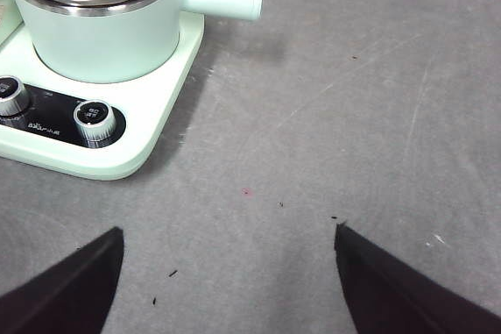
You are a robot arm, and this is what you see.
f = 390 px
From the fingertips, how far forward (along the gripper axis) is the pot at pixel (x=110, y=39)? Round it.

0.26 meters

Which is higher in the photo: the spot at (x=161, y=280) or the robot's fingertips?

the robot's fingertips

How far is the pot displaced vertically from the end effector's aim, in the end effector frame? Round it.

up by 0.03 meters

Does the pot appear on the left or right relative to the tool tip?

left

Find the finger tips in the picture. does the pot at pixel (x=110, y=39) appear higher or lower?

higher

